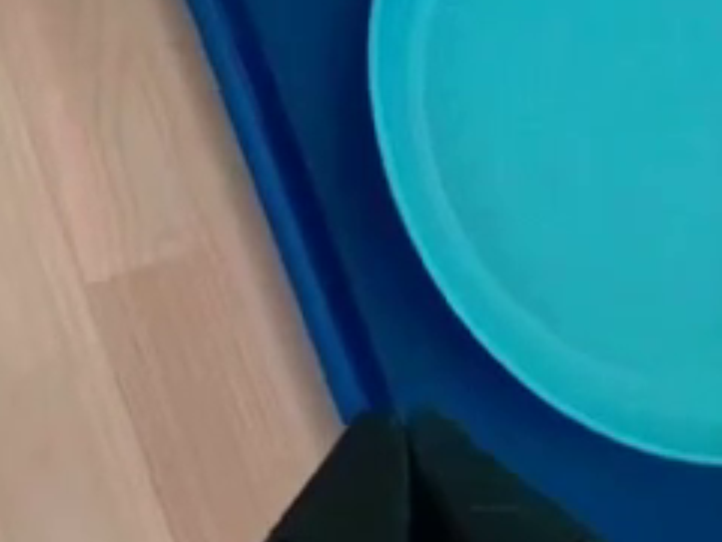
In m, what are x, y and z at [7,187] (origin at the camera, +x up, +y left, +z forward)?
(0.026, 0.110, 0.296)

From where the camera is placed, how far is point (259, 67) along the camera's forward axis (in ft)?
1.04

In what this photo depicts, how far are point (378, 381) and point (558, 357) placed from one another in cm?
6.0

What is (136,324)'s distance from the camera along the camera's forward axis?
30.1cm

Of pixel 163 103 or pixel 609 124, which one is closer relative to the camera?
pixel 163 103

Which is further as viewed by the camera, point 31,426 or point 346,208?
point 346,208

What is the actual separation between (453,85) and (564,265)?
0.07m

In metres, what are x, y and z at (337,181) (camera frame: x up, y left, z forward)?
(0.030, 0.009, 0.323)

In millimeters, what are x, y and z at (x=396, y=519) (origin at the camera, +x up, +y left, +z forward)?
(-20, -3, 76)

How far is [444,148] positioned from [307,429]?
104 millimetres

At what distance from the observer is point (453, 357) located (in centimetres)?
32.7

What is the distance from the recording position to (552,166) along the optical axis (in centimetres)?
33.6

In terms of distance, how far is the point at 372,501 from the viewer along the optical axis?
0.08 meters

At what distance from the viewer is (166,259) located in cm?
30.6

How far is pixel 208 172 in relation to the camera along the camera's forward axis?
0.31 meters

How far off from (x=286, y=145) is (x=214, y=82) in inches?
1.22

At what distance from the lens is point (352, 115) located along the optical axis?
12.83 inches

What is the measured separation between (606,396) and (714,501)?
0.07m

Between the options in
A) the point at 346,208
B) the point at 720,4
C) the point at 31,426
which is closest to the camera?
the point at 31,426

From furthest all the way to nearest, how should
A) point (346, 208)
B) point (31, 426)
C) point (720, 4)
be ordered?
point (720, 4) > point (346, 208) > point (31, 426)

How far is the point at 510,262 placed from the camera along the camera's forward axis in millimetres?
327

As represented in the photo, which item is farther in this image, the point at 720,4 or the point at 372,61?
the point at 720,4

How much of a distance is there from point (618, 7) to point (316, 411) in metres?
0.18
